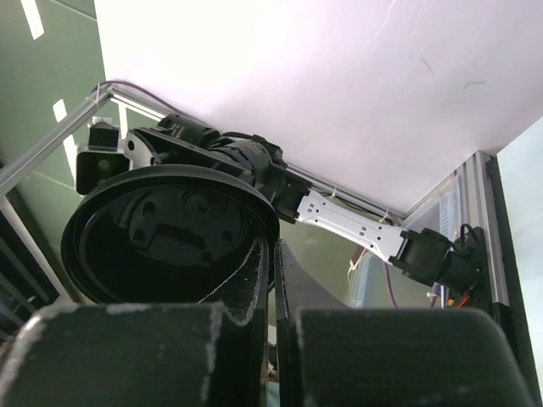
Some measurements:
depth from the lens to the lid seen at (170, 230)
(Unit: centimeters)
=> It's roughly 14.9cm from the lens.
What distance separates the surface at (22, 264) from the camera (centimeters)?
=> Estimated at 309.5cm.
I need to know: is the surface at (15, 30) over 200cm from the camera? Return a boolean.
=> False
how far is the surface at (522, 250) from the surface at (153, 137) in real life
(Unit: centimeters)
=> Approximately 55.2cm.
